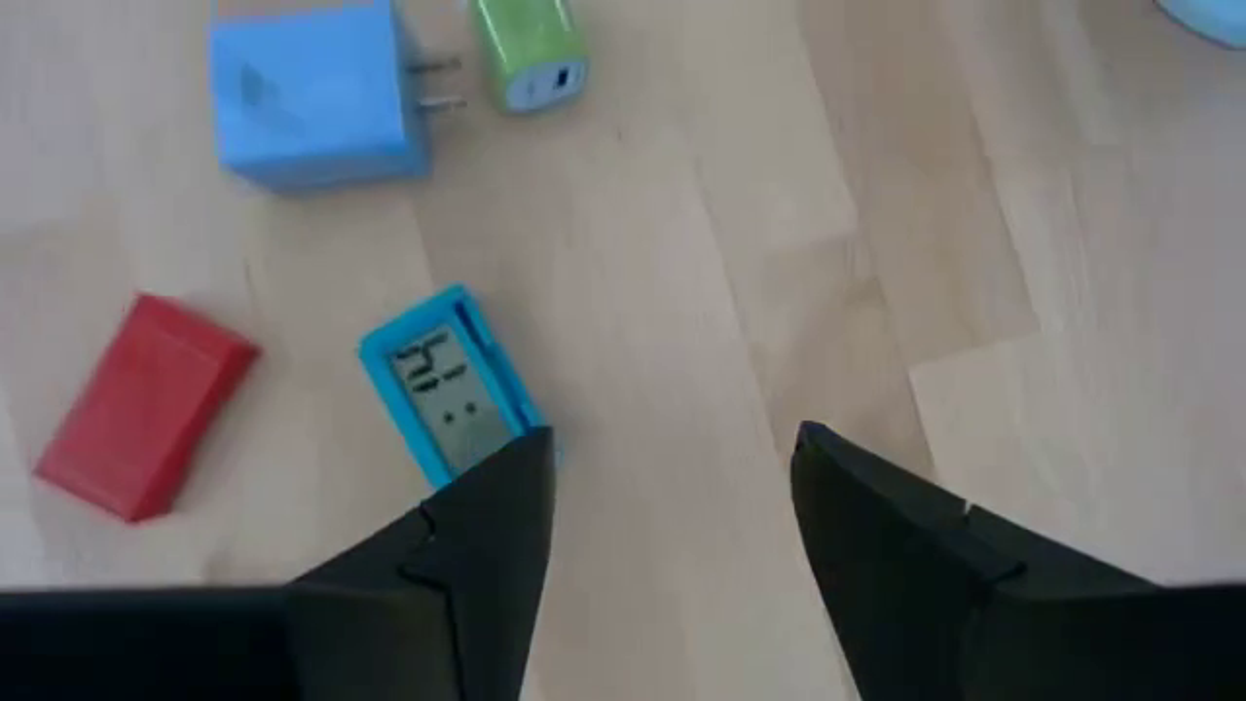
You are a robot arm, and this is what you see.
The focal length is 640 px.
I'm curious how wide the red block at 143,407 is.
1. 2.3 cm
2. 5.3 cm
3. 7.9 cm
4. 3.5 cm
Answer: 4
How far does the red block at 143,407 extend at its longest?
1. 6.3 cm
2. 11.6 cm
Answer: 1
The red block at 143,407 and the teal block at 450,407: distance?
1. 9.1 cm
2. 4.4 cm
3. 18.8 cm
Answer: 1
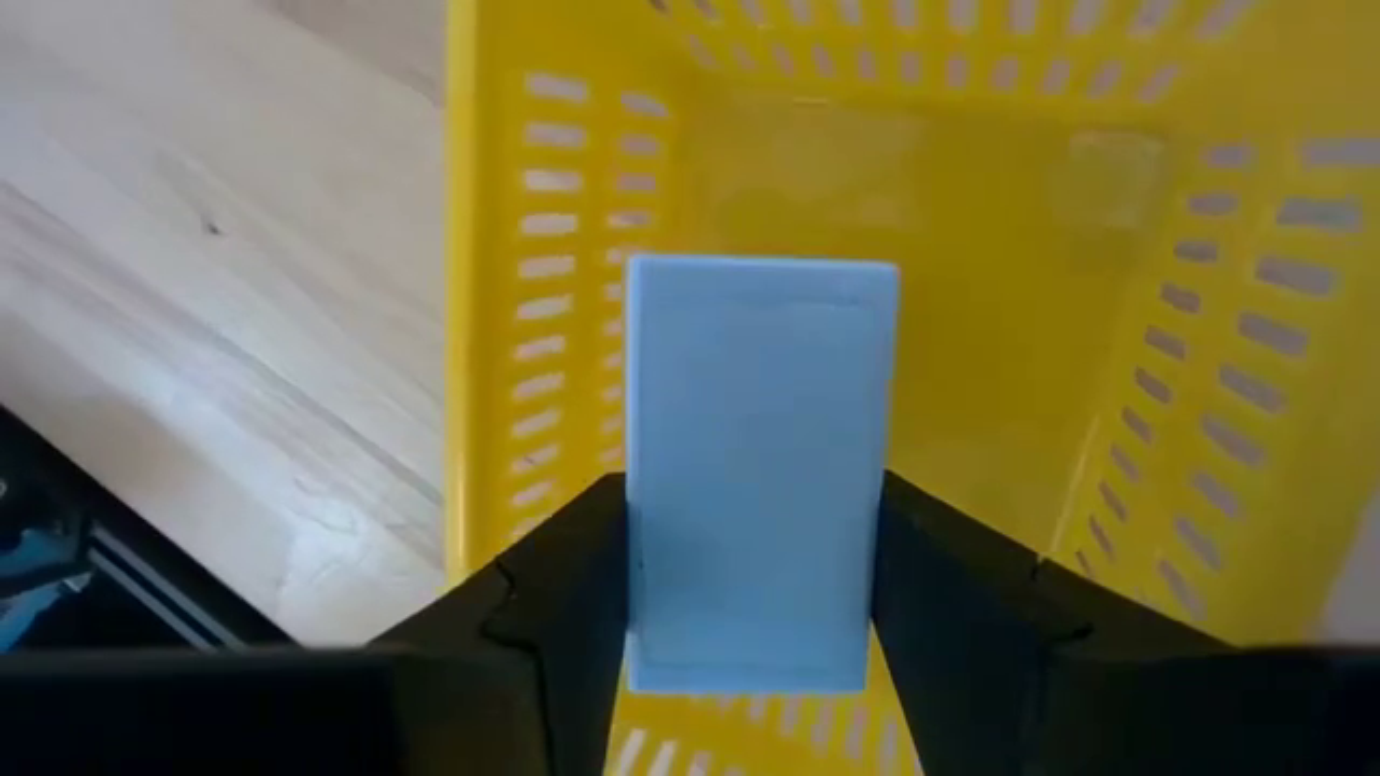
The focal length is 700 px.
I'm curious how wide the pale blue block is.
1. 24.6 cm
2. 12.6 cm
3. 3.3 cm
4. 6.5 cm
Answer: 3
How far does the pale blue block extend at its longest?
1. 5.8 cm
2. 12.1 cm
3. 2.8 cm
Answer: 1
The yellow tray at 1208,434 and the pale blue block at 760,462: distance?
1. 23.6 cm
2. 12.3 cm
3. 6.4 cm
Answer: 3
